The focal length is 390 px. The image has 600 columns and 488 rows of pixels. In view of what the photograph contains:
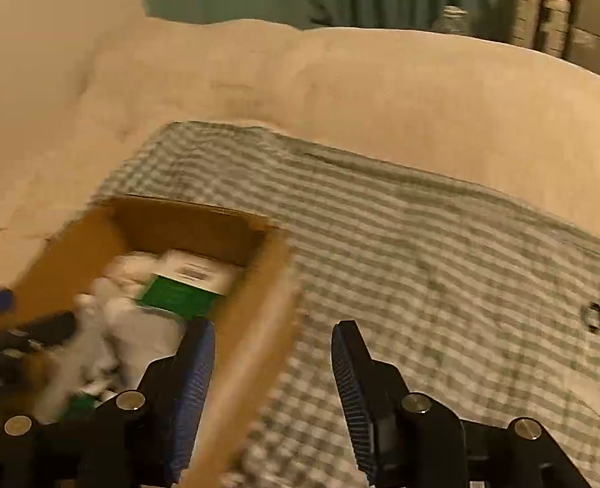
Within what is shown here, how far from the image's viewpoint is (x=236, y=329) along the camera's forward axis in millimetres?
248

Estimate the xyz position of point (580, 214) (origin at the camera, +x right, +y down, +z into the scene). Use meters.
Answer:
(0.376, -0.035, 0.415)

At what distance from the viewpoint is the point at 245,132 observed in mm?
583

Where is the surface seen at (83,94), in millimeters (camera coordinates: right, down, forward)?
(-483, -337, 723)

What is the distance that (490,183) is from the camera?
45.9 cm

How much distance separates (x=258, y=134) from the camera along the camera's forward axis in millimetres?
576

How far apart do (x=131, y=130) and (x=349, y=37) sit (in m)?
0.445

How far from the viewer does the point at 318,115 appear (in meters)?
0.570

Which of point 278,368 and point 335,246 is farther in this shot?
point 335,246

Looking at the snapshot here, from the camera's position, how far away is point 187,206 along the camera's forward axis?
32.6cm

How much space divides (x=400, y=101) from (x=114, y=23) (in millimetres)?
804

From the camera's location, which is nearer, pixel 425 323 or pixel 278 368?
pixel 278 368

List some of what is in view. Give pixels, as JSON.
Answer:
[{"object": "small dark ring", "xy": [594, 315]}]

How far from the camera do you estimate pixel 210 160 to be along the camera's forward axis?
0.553 m

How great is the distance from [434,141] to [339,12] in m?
1.993

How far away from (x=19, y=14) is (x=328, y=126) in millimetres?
742

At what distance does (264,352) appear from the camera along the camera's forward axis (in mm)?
289

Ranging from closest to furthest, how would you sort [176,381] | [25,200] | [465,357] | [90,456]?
[90,456]
[176,381]
[465,357]
[25,200]
